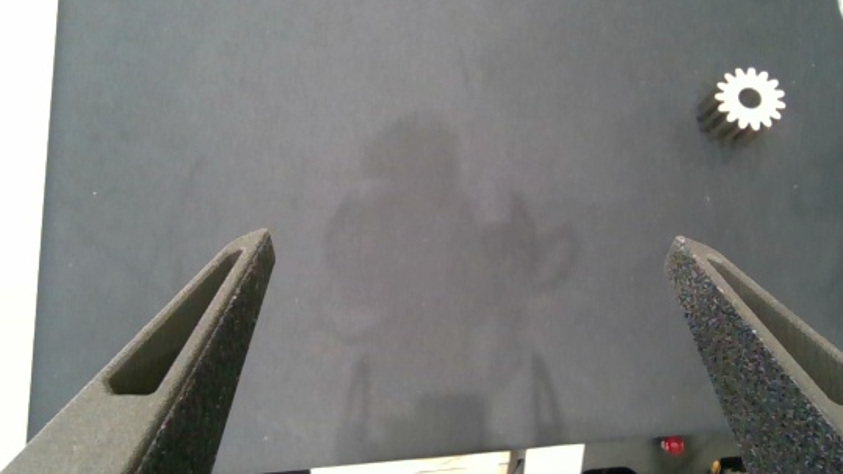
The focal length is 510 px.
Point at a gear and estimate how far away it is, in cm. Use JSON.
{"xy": [738, 110], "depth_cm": 31.5}
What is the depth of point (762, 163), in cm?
33.2
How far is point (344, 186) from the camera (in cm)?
34.0
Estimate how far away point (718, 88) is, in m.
0.320
